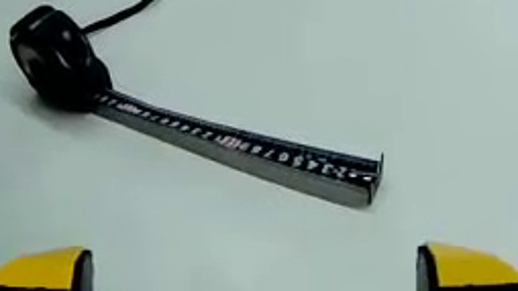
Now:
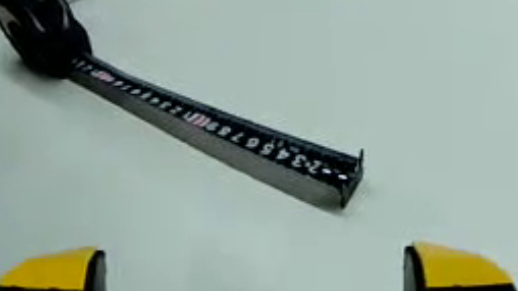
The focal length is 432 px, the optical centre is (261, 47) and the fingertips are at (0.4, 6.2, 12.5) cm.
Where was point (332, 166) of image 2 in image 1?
[357, 170]
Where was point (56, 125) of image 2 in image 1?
[80, 155]
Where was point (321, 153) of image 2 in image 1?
[346, 160]
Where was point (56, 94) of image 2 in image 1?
[78, 127]
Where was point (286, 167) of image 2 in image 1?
[317, 175]
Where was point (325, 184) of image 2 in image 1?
[354, 186]
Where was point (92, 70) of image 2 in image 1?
[117, 103]
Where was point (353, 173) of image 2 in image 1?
[375, 175]
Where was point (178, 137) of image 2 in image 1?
[213, 159]
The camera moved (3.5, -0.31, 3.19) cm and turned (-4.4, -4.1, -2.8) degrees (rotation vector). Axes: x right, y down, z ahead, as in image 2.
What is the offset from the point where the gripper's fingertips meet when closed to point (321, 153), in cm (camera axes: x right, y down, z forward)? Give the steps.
Same point in image 1: (346, 160)
Lens distortion: small
With the camera's turn undone = (346, 160) rotated by (4.4, 4.1, 2.8) degrees = (372, 131)
Disparity in x = 372 - 321 = 51 px
Pixels from centre = 372 - 261 = 111 px
Depth = (focal length * move right - pixels from centre * move ahead) / disparity = (432 * 3.5 - 111 * 3.19) / 51 = (1512 - 354.09) / 51 = 1157.91 / 51 = 22.7 cm
Right of the camera = (x - centre x) * depth / focal length = (321 - 261) * 22.7 / 432 = 3.2 cm
Down from the camera = (y - centre y) * depth / focal length = (153 - 47) * 22.7 / 432 = 5.6 cm
Offset = (right, down, depth) - fingertips = (3.2, 5.6, 22.7) - (0.4, 6.2, 12.5) = (2.8, -0.6, 10.2) cm
Between the fingers? no
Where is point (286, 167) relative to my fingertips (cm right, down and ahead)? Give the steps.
Same point in image 1: (317, 175)
Lens distortion: small
With the camera's turn undone = (317, 175) rotated by (4.4, 4.1, 2.8) degrees = (342, 144)
Disparity in x = 342 - 286 = 56 px
Pixels from centre = 342 - 261 = 81 px
Depth = (focal length * move right - pixels from centre * move ahead) / disparity = (432 * 3.5 - 81 * 3.19) / 56 = (1512 - 258.39) / 56 = 1253.61 / 56 = 22.4 cm
Right of the camera ~ 1.3 cm
Down from the camera ~ 6.4 cm
Offset = (right, down, depth) - fingertips = (1.3, 6.4, 22.4) - (0.4, 6.2, 12.5) = (0.9, 0.2, 9.9) cm
Between the fingers? no
